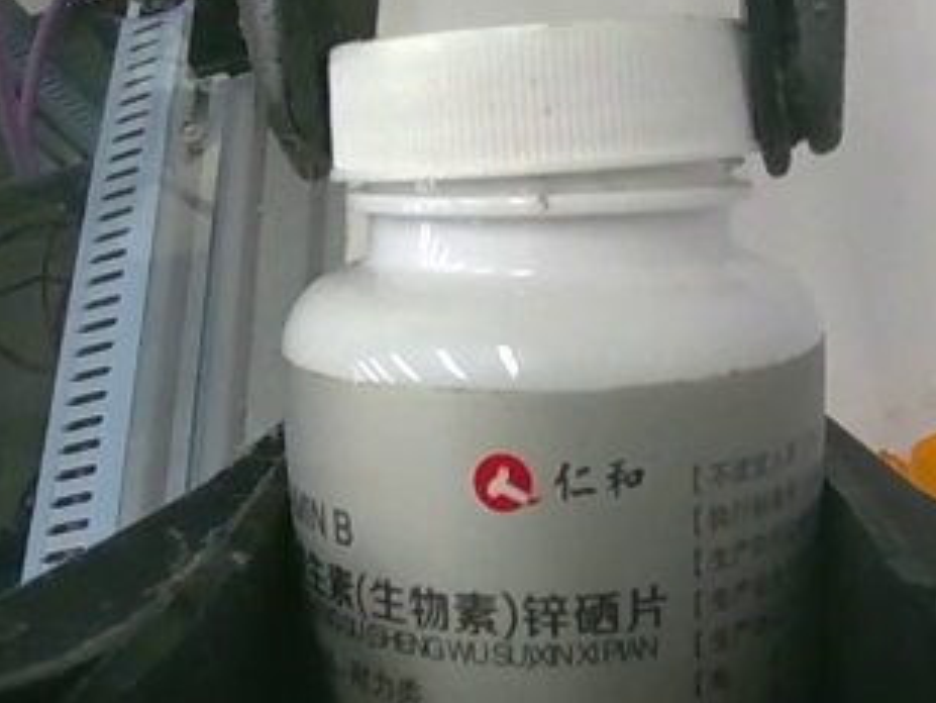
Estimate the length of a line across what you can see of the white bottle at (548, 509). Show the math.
Actual size ≈ 4.6 cm
Edge pixels: (292, 509), (819, 509)
Apparent size = 819 - 292 = 527 px
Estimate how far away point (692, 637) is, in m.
0.094
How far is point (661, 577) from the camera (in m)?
0.092
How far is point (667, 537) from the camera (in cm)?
9.2
